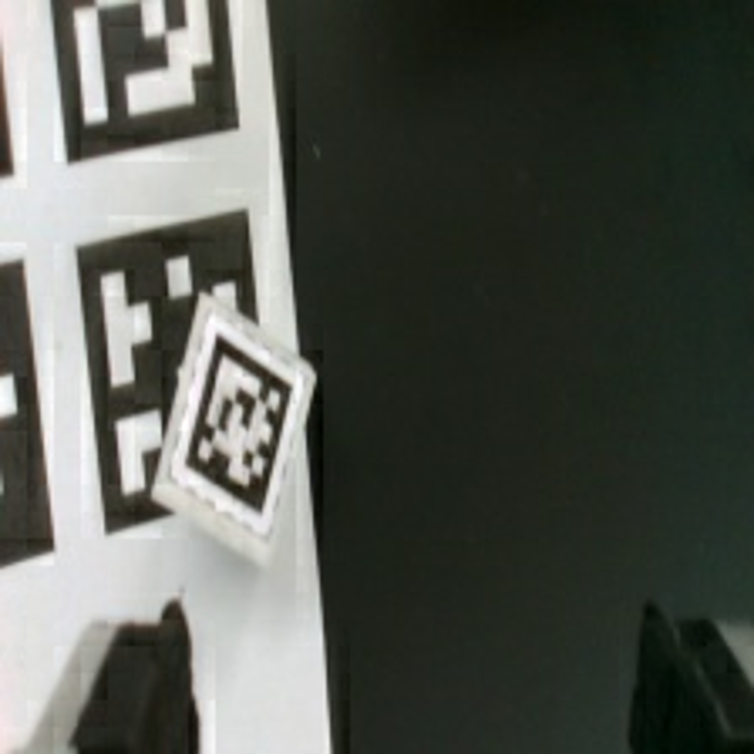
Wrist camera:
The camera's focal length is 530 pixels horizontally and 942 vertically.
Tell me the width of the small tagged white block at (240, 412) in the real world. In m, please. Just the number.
0.029
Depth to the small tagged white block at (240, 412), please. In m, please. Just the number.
0.131
